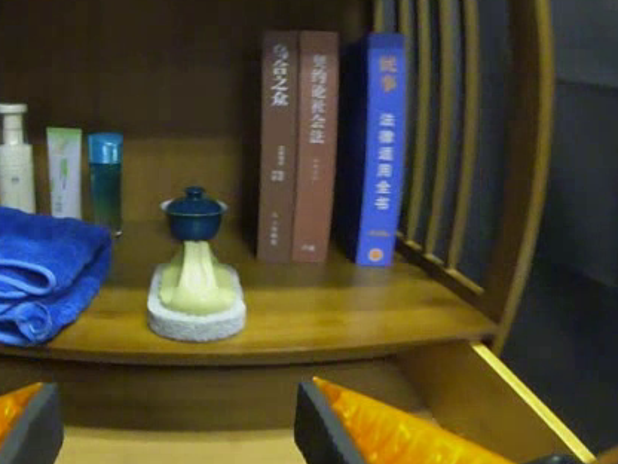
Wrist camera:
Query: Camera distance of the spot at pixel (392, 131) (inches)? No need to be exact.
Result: I'd estimate 19 inches.
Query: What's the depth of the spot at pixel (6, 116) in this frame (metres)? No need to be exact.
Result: Roughly 0.44 metres.
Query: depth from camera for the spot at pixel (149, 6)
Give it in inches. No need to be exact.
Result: About 21 inches.
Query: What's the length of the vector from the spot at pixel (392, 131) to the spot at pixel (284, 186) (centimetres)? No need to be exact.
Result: About 13 centimetres, straight-line.
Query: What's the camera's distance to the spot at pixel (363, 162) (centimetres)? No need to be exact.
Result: 50 centimetres from the camera.
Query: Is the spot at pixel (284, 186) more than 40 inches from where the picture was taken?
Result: No
